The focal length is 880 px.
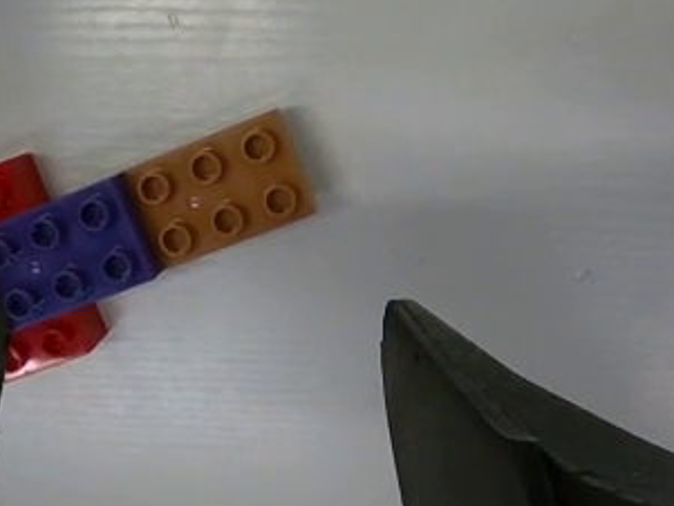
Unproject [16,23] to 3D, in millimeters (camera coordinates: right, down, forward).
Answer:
(-97, -70, 254)

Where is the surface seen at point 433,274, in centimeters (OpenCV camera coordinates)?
(2.8, 0.6, 26.7)

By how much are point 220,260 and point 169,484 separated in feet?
0.260

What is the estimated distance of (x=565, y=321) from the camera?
0.880ft

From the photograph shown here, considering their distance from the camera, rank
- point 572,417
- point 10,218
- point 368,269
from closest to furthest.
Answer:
1. point 572,417
2. point 10,218
3. point 368,269

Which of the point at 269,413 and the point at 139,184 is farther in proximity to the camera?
the point at 269,413

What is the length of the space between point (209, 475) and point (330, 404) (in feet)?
0.157

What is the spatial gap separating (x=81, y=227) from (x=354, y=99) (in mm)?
86

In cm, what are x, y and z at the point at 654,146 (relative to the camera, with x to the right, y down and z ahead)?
(8.7, -3.0, 25.4)

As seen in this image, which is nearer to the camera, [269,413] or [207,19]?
[207,19]

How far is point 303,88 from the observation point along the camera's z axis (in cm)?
25.5

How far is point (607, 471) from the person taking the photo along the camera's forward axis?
82 millimetres

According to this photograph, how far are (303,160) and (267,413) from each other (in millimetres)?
82

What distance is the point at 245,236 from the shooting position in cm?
24.8

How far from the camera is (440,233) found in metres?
0.264

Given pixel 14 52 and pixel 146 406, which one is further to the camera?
pixel 146 406

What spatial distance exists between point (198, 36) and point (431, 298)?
10.4cm

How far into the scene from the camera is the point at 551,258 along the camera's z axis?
0.264 meters

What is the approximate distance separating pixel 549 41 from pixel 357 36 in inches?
2.08

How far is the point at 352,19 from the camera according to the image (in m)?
0.250

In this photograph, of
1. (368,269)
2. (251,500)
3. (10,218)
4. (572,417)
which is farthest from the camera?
(251,500)

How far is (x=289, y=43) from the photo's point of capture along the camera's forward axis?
252mm

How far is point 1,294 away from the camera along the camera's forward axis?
246 mm
